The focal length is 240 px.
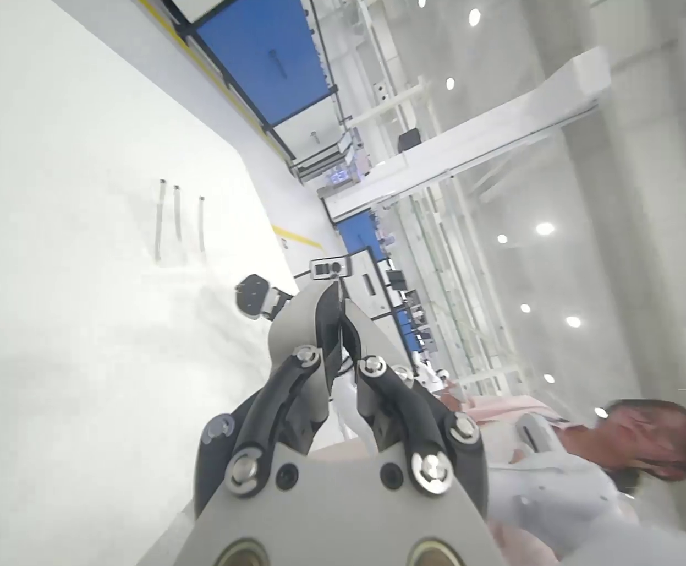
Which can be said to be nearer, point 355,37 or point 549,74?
point 549,74

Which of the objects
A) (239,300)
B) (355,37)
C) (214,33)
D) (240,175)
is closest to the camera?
(239,300)

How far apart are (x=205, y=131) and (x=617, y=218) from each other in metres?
3.41

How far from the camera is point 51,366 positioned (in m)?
0.18

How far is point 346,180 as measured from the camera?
135.93 inches

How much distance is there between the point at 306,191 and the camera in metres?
3.84

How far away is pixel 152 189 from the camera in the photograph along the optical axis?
1.120 ft

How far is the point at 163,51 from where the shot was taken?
160.6 centimetres

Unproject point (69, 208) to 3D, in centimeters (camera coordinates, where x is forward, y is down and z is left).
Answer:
(22.7, -7.3, 26.7)

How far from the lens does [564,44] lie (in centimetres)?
224.8

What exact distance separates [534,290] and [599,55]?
8.029 feet

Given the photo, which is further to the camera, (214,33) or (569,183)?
(569,183)

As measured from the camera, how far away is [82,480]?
0.18m

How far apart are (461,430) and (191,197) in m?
0.51

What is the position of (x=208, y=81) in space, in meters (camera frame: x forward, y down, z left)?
(2.122, -1.779, 1.196)

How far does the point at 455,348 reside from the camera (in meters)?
4.59

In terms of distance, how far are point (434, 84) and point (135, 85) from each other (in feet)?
14.49

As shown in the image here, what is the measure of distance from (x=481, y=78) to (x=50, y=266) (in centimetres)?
408.5

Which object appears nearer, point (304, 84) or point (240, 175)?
point (240, 175)

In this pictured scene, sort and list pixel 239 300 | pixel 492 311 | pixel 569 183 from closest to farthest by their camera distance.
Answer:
pixel 239 300 < pixel 569 183 < pixel 492 311

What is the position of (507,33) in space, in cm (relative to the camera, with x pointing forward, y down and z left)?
(256.4, -251.0, -164.9)

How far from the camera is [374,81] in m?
3.69

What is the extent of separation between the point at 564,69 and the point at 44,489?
11.150 feet
